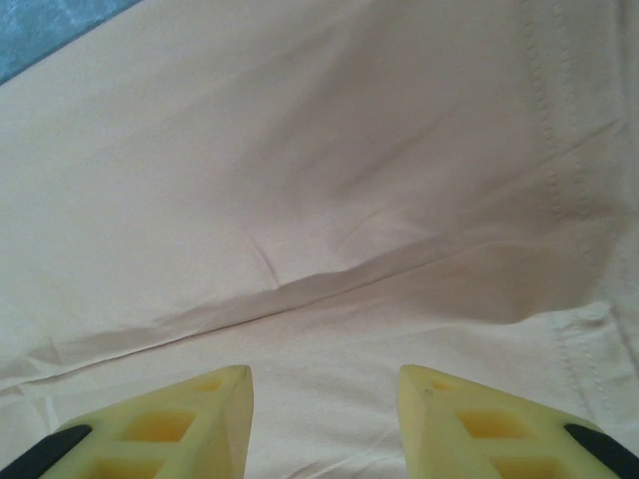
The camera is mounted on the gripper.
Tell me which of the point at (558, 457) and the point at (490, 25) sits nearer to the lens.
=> The point at (558, 457)
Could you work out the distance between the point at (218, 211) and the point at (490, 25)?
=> 10.4 centimetres
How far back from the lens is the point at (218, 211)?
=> 14.3 centimetres
